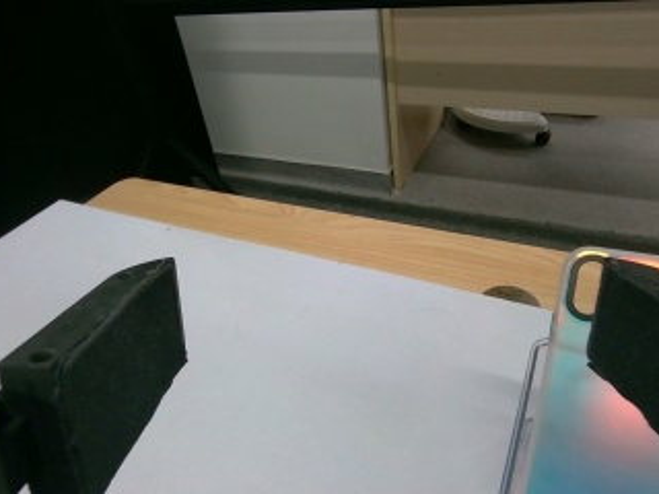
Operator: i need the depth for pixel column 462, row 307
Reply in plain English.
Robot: I'd estimate 13.7 inches.
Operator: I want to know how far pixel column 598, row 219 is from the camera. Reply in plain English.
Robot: Pixel column 598, row 219 sits about 53.0 inches away.
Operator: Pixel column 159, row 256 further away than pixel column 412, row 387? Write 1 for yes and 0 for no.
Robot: 1
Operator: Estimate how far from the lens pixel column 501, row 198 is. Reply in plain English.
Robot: Close to 59.1 inches.
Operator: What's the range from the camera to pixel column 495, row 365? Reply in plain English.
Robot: Depth: 11.9 inches.
